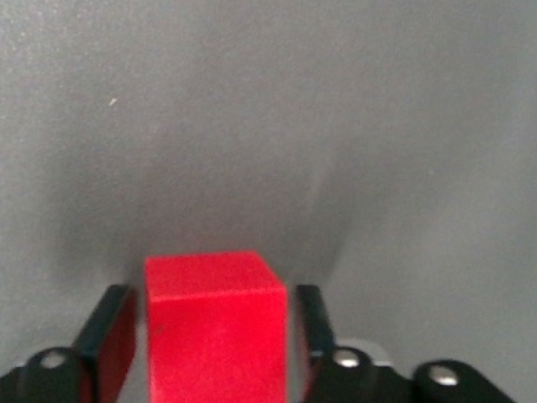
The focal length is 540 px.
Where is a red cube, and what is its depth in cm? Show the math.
Location: (216, 342)
Endpoints: (148, 345), (286, 340)
Apparent span = √((286 - 148)² + (345 - 340)²) = 138 px
Physical span ≈ 3.3 cm
Distance from the camera = focal length × physical span / apparent span = 540 × 3.3 / 138 = 12.9 cm
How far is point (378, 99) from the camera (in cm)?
16.6
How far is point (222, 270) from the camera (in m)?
0.14
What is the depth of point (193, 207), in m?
0.16
